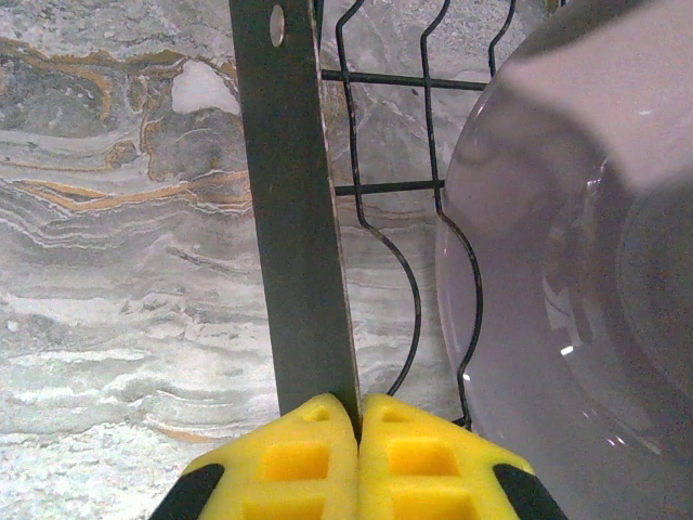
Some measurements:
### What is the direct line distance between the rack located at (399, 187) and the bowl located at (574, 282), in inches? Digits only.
3.3

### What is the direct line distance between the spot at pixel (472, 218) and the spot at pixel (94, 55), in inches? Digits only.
5.4

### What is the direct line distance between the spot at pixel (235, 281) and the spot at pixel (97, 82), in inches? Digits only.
2.9

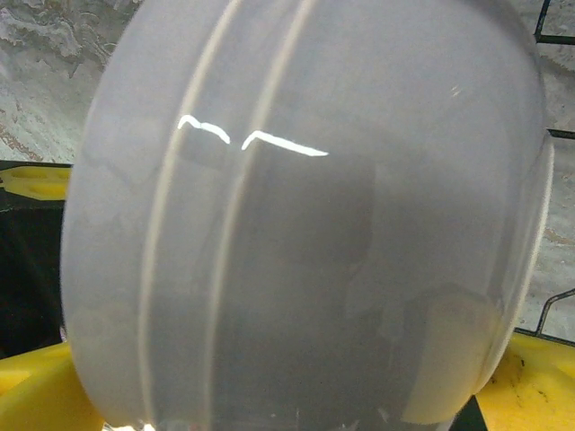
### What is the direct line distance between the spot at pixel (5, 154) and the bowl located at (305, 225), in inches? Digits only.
12.5

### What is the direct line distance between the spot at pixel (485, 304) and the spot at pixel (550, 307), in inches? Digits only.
6.3

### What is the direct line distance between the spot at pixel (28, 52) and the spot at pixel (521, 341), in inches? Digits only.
13.1

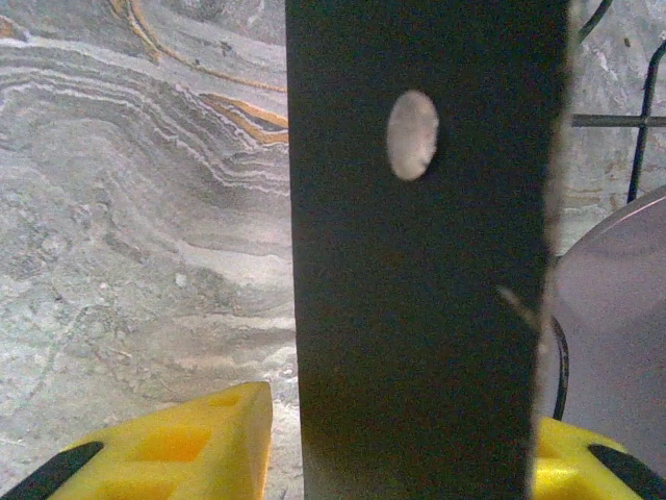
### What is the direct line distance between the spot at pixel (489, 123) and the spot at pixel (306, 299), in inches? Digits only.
2.0

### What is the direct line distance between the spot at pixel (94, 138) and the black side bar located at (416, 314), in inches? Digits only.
2.7

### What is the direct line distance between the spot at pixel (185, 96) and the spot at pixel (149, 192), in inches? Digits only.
0.8

